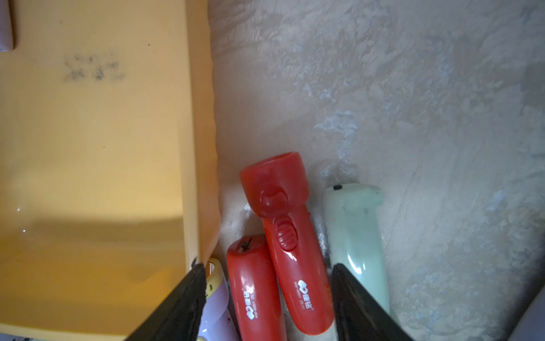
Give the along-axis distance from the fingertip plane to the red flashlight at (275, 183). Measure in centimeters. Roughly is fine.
Roughly 4 cm.
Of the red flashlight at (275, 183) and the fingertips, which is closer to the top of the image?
The red flashlight at (275, 183).
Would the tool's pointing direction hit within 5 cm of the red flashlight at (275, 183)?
yes
